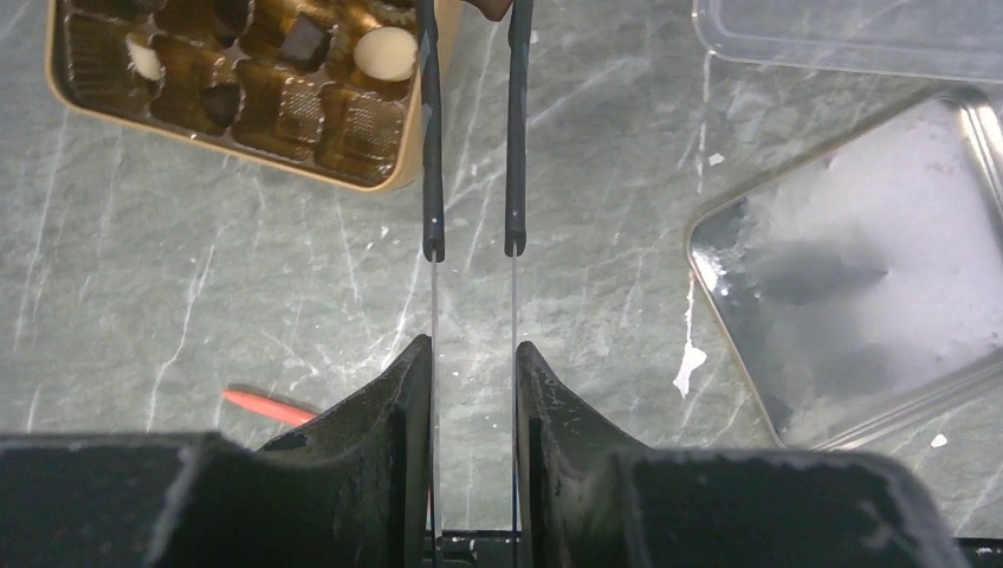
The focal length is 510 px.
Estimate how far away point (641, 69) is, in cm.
29.5
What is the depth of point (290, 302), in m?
0.33
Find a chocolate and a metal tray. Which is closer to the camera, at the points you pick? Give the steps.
Chocolate: at (308, 38), depth ~ 25.3 cm
Metal tray: at (847, 255), depth ~ 31.3 cm
Depths: 25.3 < 31.3
Closer to the camera: chocolate
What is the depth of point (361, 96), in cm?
28.6
